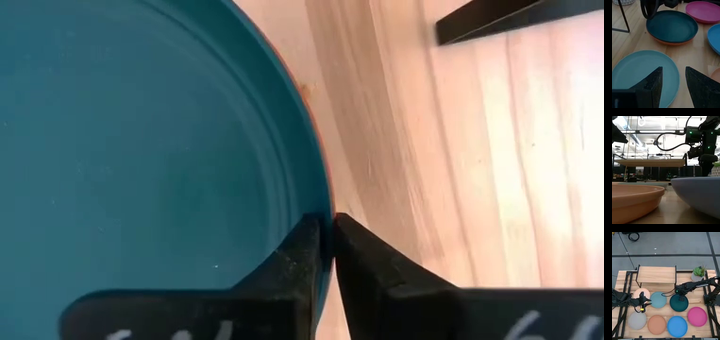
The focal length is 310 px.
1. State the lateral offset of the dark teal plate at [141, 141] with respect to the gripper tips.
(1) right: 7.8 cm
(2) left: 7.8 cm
2
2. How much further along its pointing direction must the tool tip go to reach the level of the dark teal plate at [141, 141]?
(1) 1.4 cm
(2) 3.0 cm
2
